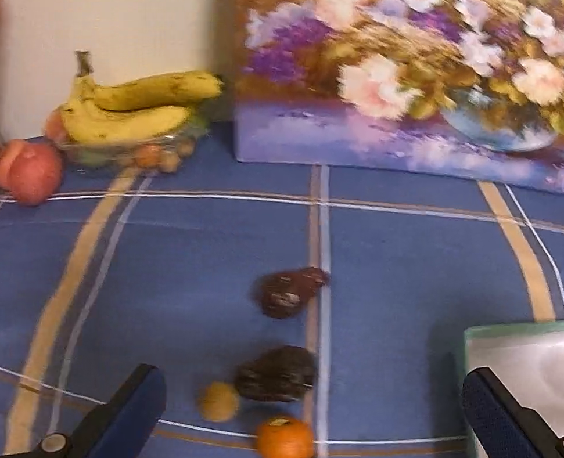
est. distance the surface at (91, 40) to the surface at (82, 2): 61 millimeters
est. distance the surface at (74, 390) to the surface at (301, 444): 177 millimeters
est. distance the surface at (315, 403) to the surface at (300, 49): 328 millimeters
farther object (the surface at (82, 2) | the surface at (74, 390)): the surface at (82, 2)
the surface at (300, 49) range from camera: 338 millimeters
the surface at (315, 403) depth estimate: 220 millimeters
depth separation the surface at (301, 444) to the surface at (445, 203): 181 millimeters
